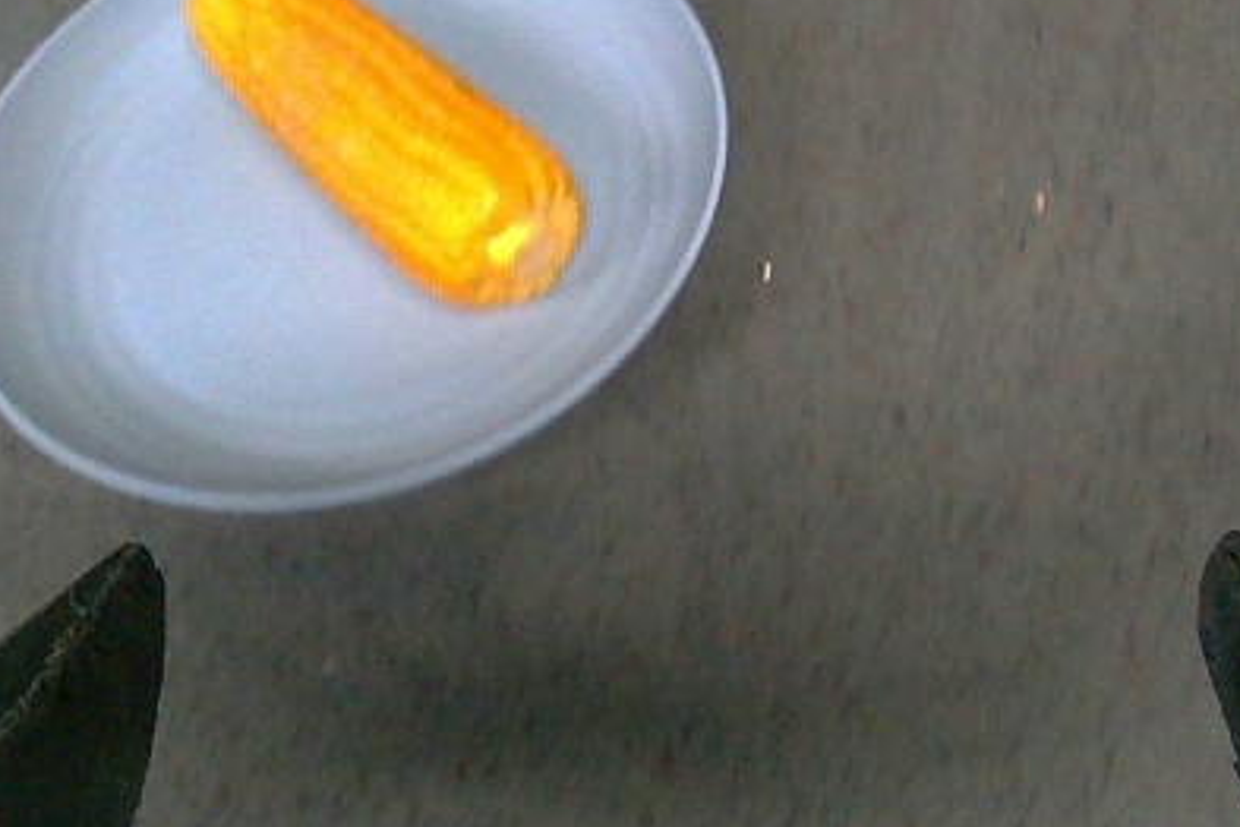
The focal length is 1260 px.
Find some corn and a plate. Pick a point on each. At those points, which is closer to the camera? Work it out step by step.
Corn: pixel (459, 190), depth ≈ 31.6 cm
Plate: pixel (171, 310), depth ≈ 35.7 cm
Compare the depths: 31.6 < 35.7
Answer: corn
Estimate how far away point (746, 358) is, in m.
0.331
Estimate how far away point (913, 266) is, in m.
0.343
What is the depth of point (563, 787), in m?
0.274
